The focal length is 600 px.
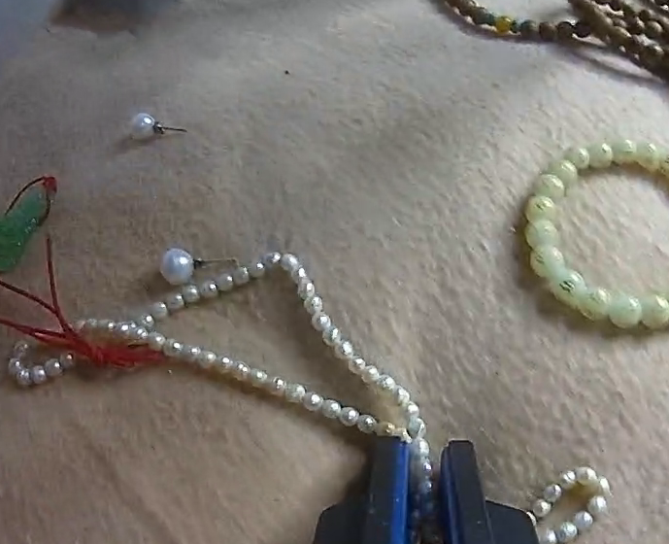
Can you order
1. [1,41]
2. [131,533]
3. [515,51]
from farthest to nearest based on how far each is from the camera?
[515,51], [131,533], [1,41]

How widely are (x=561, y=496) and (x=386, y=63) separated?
0.139 meters

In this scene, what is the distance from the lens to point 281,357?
134mm

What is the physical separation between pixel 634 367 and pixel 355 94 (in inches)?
4.42

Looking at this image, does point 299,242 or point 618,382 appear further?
point 299,242

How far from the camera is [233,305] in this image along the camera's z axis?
5.62 inches

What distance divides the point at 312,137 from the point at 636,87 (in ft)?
0.350

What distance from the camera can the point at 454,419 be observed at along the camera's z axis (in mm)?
121

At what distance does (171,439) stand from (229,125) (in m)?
0.095

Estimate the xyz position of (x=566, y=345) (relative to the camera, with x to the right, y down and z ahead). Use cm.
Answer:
(5.2, 1.6, 12.7)

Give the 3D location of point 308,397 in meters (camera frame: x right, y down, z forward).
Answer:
(-0.006, 0.027, 0.127)

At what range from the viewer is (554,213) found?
143 mm

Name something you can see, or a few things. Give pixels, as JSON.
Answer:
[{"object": "cream bracelet", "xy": [602, 304]}, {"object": "pearl necklace", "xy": [252, 372]}]

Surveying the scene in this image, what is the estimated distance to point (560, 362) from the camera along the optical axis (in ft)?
0.410

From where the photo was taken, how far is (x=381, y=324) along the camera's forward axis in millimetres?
135

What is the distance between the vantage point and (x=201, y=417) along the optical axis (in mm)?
129

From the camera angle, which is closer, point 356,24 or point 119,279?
point 119,279

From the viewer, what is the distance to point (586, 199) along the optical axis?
0.486 ft
